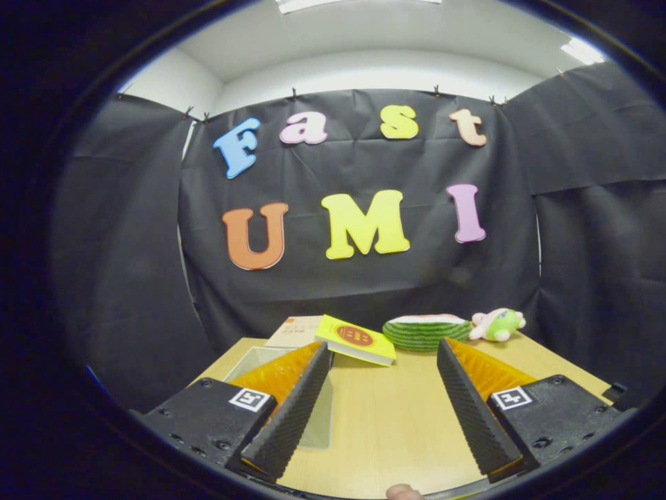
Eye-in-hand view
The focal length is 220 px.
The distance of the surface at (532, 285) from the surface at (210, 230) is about 166.1 cm.
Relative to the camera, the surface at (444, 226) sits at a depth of 85.8 cm.
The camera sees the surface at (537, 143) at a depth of 60.9 cm.
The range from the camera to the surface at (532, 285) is 76.5 cm.
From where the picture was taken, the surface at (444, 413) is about 31.1 cm away.
